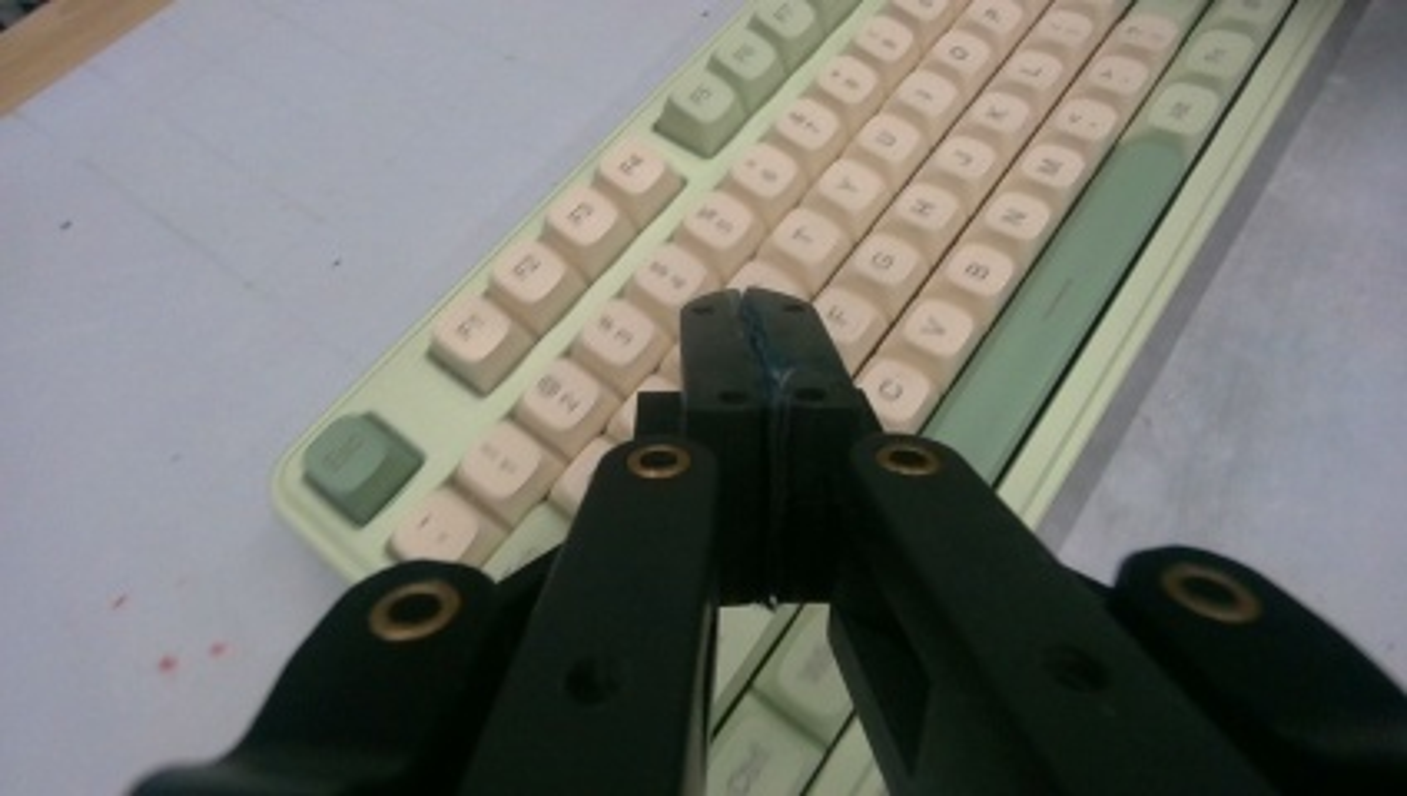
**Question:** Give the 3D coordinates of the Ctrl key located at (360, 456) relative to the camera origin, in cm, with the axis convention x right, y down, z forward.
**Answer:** -7.2, 1.2, 15.0

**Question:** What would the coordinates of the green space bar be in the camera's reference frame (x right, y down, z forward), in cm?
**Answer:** 6.1, 0.1, 15.3

